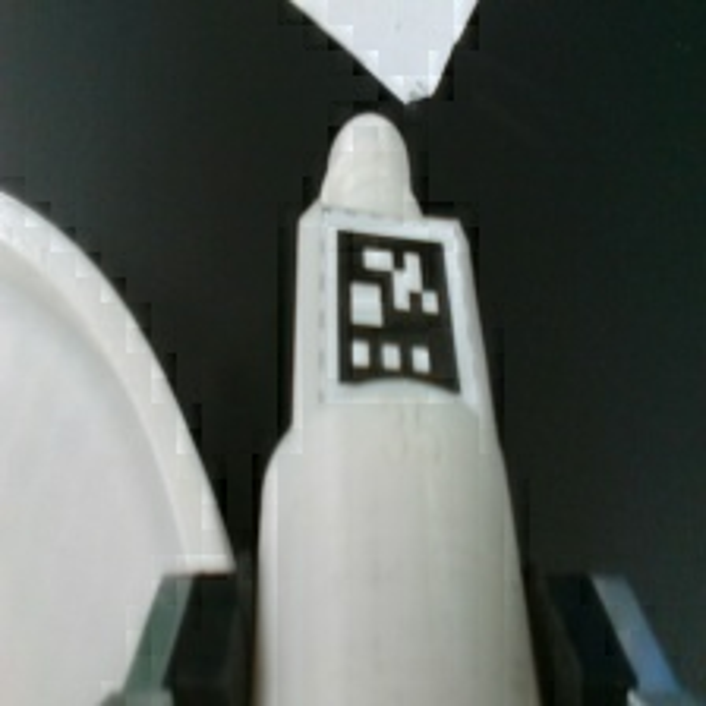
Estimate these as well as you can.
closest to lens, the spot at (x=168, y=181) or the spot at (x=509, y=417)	spot at (x=509, y=417)
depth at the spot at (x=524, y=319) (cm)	12.7
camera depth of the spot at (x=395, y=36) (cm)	15.5
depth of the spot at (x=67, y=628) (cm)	10.3
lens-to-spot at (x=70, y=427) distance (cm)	11.4
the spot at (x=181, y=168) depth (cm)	14.2
